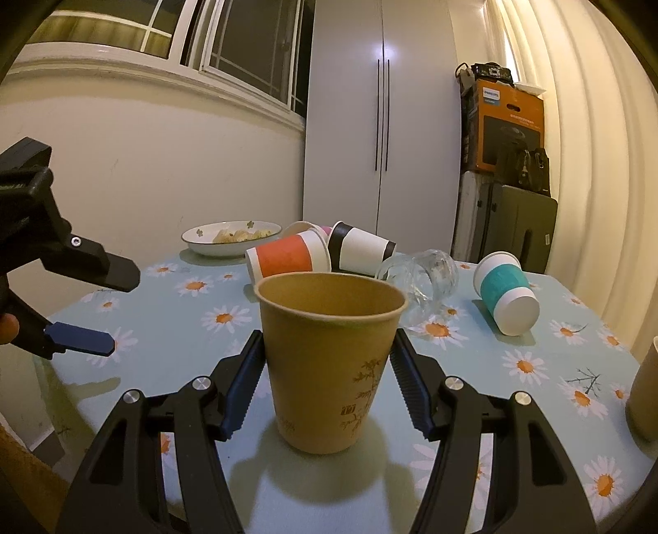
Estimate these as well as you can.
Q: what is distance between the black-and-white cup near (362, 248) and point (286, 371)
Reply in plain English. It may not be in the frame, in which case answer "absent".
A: 27.2 cm
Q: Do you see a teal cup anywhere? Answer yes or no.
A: Yes.
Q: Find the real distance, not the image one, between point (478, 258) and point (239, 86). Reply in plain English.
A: About 141.5 cm.
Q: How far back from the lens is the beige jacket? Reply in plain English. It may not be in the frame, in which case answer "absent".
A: absent
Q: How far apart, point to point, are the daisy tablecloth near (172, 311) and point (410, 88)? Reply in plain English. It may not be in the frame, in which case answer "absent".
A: That's roughly 172.0 cm.
